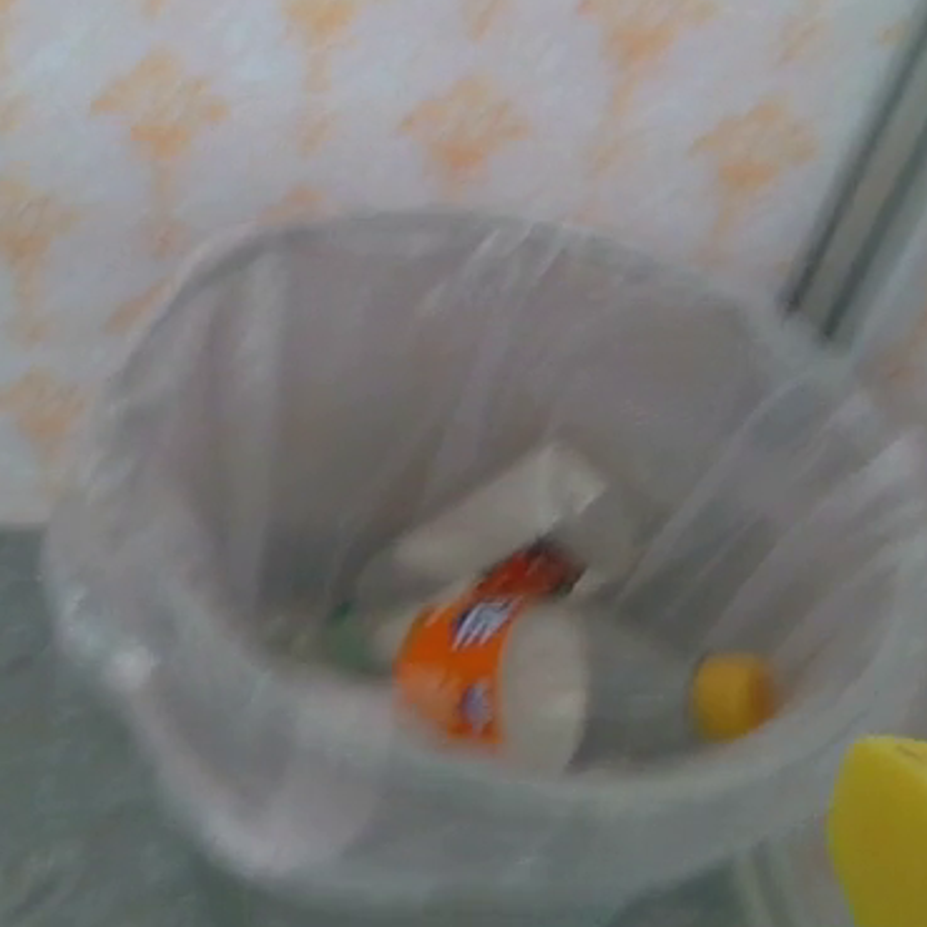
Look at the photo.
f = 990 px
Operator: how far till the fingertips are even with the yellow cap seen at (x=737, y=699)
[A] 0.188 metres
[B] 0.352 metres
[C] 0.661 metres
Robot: [A]
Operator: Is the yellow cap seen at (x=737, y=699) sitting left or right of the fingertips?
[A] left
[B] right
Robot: [B]
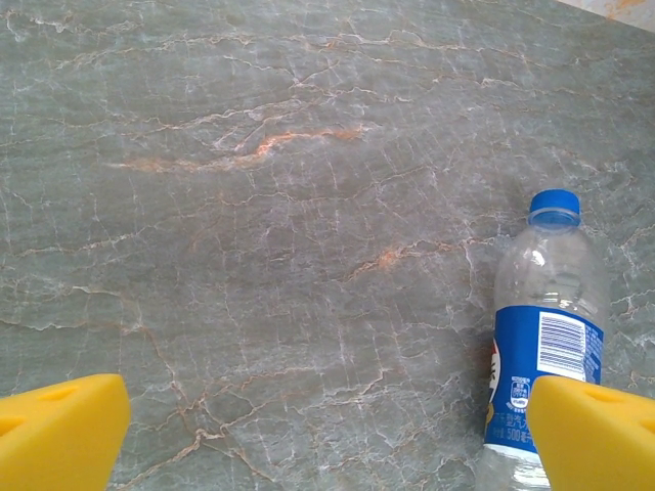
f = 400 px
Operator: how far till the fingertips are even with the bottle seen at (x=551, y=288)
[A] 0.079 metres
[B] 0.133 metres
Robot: [B]
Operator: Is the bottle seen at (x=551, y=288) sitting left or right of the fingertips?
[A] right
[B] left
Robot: [A]
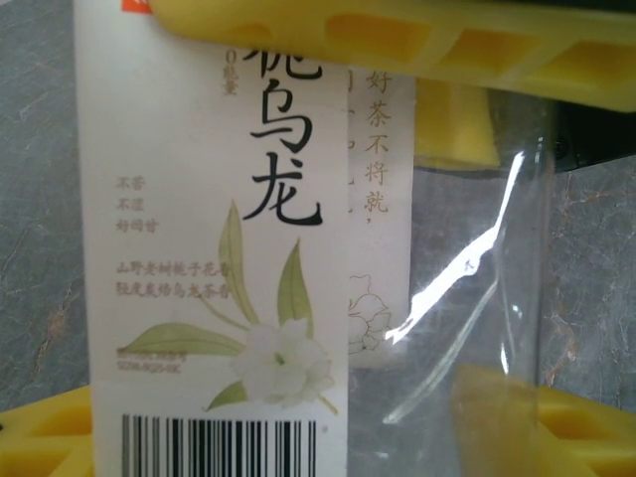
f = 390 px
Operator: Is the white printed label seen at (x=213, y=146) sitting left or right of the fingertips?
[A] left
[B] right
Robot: [A]
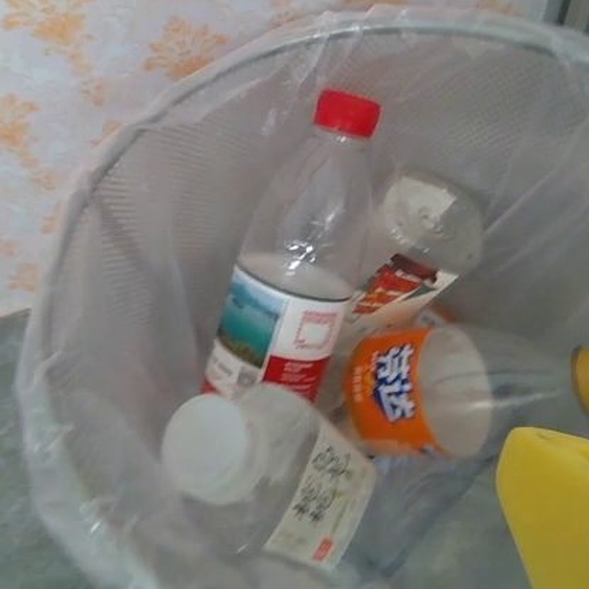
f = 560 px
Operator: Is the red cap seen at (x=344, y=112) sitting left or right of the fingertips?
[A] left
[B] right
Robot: [B]
